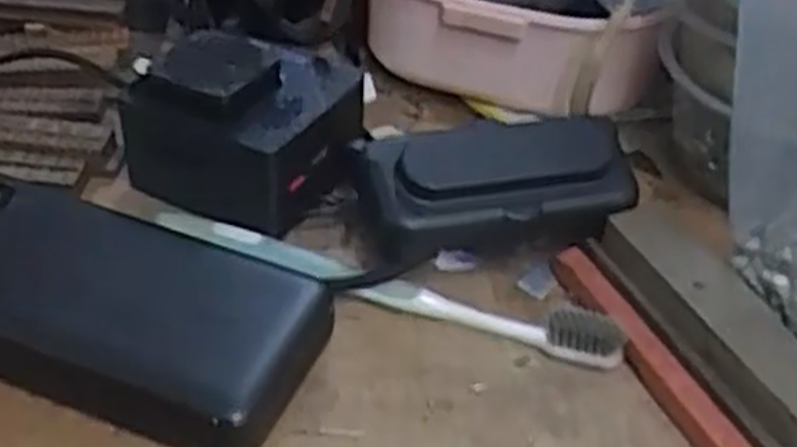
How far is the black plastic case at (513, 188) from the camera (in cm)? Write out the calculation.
Opposite edges: (358, 208), (631, 168)
Actual size ≈ 10.7 cm
Apparent size = √((631 − 358)² + (208 − 168)²) = 276 px
Focal length ≈ 1000 px
Distance = focal length × actual size / apparent size = 1000 × 10.7 / 276 = 38.8 cm
